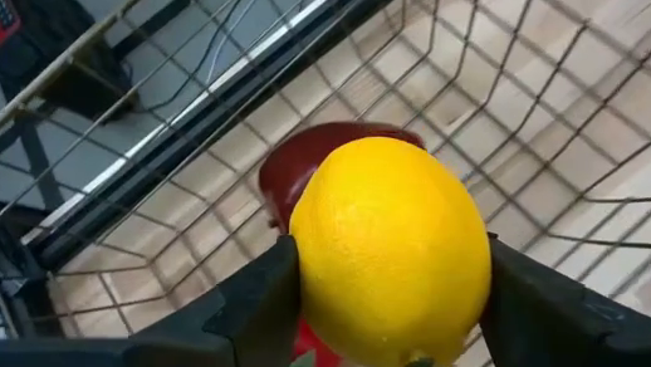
depth to the lemon located at (x=391, y=251): 84 millimetres
distance camera to point (x=528, y=147): 233 millimetres
camera depth of point (x=311, y=92): 281 millimetres
the lemon located at (x=391, y=251) → point (x=429, y=295) length: 12 millimetres
Distance (point (x=47, y=30), point (x=311, y=92)): 1179 millimetres
